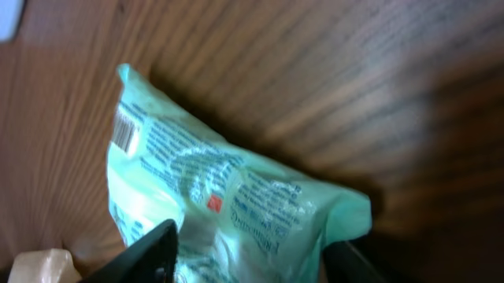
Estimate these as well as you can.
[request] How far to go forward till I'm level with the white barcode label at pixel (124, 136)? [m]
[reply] about 0.034 m
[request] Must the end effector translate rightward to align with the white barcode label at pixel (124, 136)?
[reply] no
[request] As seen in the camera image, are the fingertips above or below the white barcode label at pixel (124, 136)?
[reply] below
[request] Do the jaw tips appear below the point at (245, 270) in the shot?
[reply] no
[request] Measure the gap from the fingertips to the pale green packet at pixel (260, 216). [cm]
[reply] about 1.4 cm
